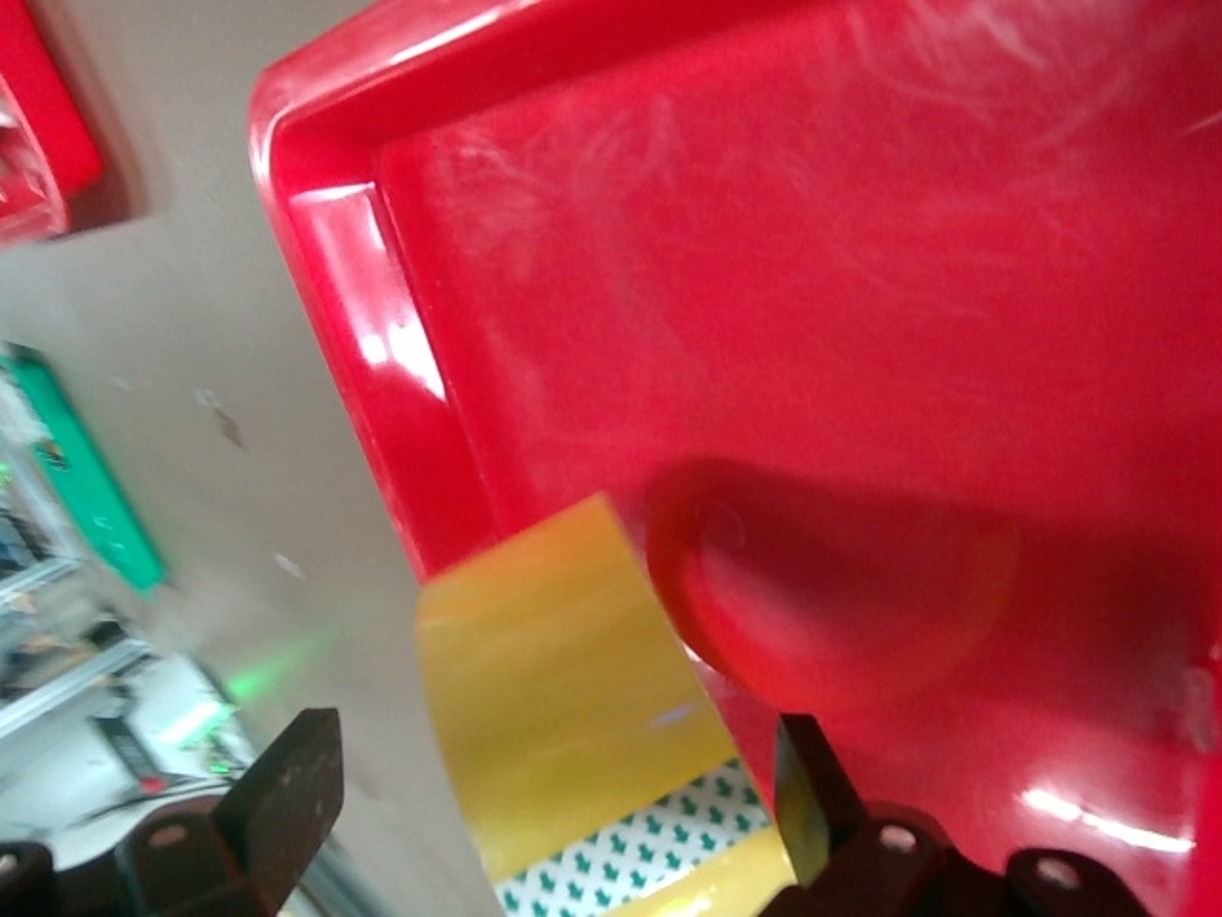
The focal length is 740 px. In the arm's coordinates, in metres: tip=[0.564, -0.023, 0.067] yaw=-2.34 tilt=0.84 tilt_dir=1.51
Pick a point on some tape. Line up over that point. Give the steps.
Tape: at (556, 725)
Going straight down, the gripper lands at: (567, 730)
Gap right in the picture ≈ 0.002 m
Gap up in the picture ≈ 0.011 m
Picture right, in the arm's axes = (cos(yaw), sin(yaw)) = (cos(-2.34), sin(-2.34)) = (-0.696, -0.718)
Picture up, in the arm's axes = (-sin(yaw), cos(yaw)) = (0.718, -0.696)
Move = gap right * picture right + gap up * picture up = 0.002 * (-0.696, -0.718) + 0.011 * (0.718, -0.696) = (0.007, -0.009) m
New position = tip + move = (0.564, -0.023) + (0.007, -0.009) = (0.571, -0.032) m
Distance to move = sqrt(0.007^2 + (-0.009)^2) = 0.011 m
Lined up already (within 0.02 m)? 0.011 < 0.02, so yes
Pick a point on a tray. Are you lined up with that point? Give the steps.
Tray: at (860, 287)
Going straight down, the gripper lands at: (567, 730)
Gap right in the picture ≈ 0.020 m
Gap up in the picture ≈ 0.087 m
Picture right, in the arm's axes = (cos(yaw), sin(yaw)) = (cos(-2.34), sin(-2.34)) = (-0.696, -0.718)
Picture up, in the arm's axes = (-sin(yaw), cos(yaw)) = (0.718, -0.696)
Move = gap right * picture right + gap up * picture up = 0.020 * (-0.696, -0.718) + 0.087 * (0.718, -0.696) = (0.049, -0.075) m
New position = tip + move = (0.564, -0.023) + (0.049, -0.075) = (0.613, -0.098) m
Distance to move = sqrt(0.049^2 + (-0.075)^2) = 0.090 m
Lined up (within 0.02 m)? 0.090 >= 0.02, so no
